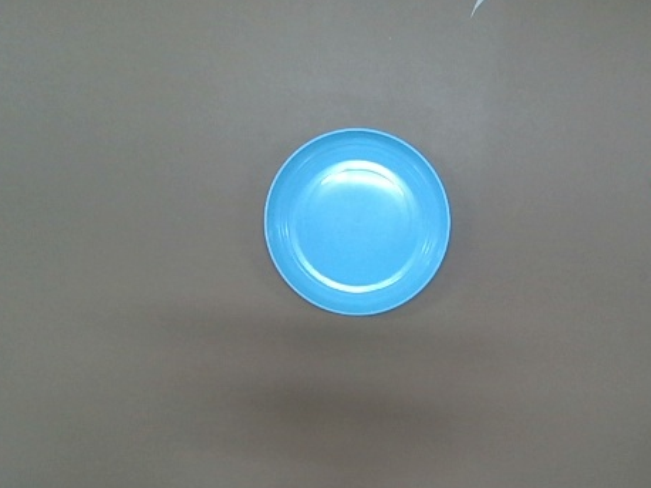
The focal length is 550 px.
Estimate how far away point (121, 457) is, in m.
0.66
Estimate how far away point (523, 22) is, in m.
0.57
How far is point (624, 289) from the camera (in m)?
0.63
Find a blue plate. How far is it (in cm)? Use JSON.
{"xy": [356, 205], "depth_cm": 59.9}
